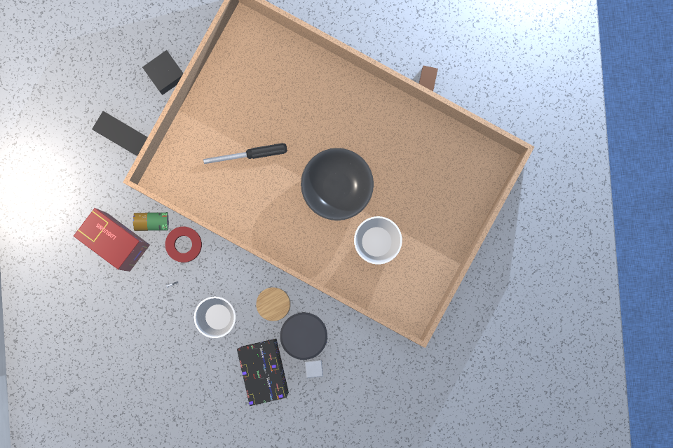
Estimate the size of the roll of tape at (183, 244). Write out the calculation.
Real size: about 6.4 cm
Opposite edges: (165, 244), (201, 244)
Apparent size = 201 - 165 = 36 px
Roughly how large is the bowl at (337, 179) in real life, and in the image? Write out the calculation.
Real size: about 13.0 cm
Opposite edges: (337, 148), (337, 220)
Apparent size = 220 - 148 = 72 px
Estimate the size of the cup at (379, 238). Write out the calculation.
Real size: about 8.5 cm
Opposite edges: (361, 257), (395, 223)
Apparent size = sqrt((395 - 361)^2 + (257 - 223)^2) = 48 px
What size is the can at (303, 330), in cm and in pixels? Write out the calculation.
Real size: about 8.4 cm
Opposite edges: (303, 312), (303, 359)
Apparent size = 359 - 312 = 47 px
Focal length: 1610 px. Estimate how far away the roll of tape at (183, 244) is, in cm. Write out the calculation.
Depth = focal length * real size / apparent size = 1610 * 6.4 / 36 = 286.2 cm
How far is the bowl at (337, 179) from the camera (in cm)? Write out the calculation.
Depth = focal length * real size / apparent size = 1610 * 13.0 / 72 = 290.7 cm
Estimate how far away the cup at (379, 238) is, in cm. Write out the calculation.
Depth = focal length * real size / apparent size = 1610 * 8.5 / 48 = 285.1 cm
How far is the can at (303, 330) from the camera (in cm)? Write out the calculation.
Depth = focal length * real size / apparent size = 1610 * 8.4 / 47 = 287.7 cm
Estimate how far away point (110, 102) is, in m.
2.937
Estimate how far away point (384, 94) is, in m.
2.938
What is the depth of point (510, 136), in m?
2.818
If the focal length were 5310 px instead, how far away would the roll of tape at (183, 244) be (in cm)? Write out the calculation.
Depth = focal length * real size / apparent size = 5310 * 6.4 / 36 = 944.0 cm
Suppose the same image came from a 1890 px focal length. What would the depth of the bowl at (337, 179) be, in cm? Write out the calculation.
Depth = focal length * real size / apparent size = 1890 * 13.0 / 72 = 341.2 cm
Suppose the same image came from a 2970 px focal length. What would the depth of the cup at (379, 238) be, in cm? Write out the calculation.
Depth = focal length * real size / apparent size = 2970 * 8.5 / 48 = 525.9 cm
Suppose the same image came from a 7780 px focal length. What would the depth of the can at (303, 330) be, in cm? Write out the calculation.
Depth = focal length * real size / apparent size = 7780 * 8.4 / 47 = 1390.5 cm
